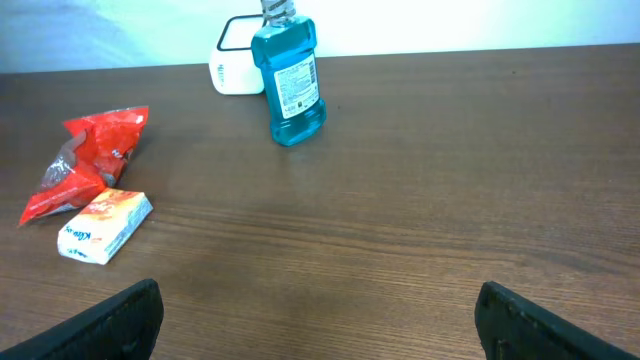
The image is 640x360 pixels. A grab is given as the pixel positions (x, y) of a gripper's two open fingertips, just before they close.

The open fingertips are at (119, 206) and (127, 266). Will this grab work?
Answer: No

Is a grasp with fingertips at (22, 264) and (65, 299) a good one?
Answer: No

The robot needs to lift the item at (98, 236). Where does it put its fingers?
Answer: [[79, 269], [159, 203]]

